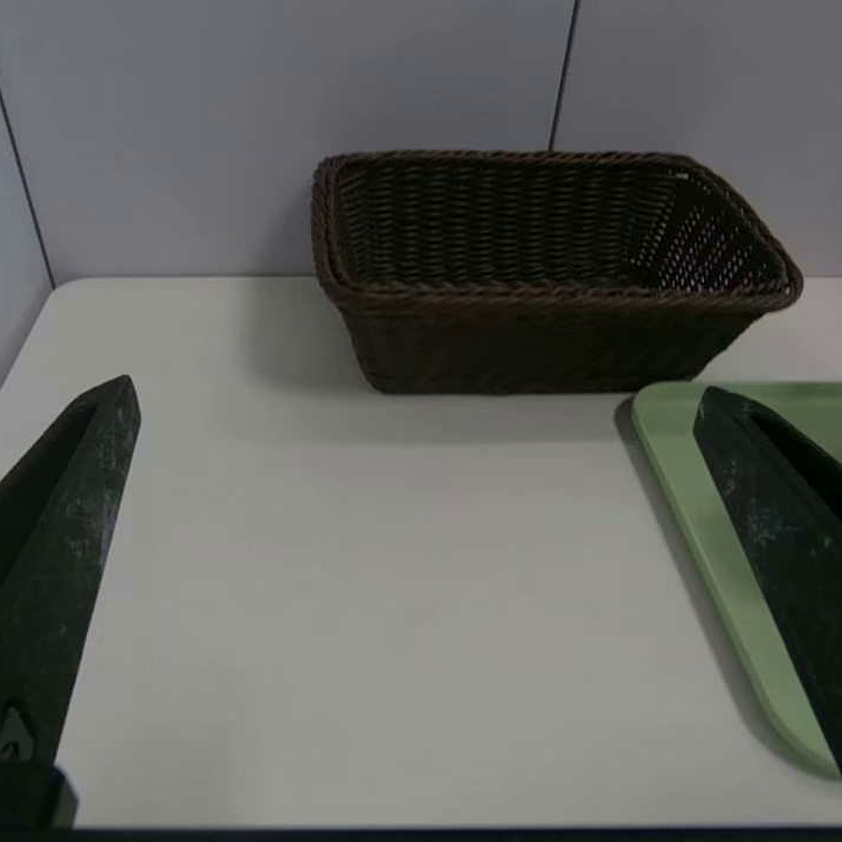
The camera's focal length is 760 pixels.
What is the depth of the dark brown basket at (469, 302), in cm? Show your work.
Real size ≈ 28.9 cm
Edge pixels: (317, 272), (799, 272)
Size in pixels = 799 − 317 = 482 px
Distance from the camera = focal length × real size ÷ size in pixels = 760 × 28.9 ÷ 482 = 45.6 cm
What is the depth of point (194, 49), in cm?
51.4
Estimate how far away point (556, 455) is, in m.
0.474
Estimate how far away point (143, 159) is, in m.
0.564
